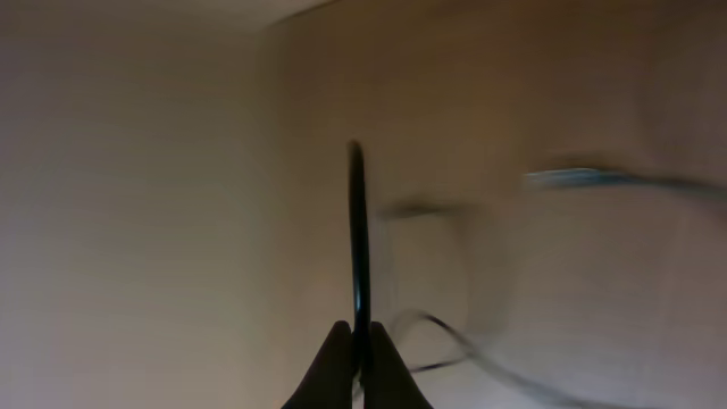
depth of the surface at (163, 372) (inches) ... 21.8
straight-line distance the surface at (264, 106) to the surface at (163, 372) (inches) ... 16.8
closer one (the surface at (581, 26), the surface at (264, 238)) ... surface at (581, 26)
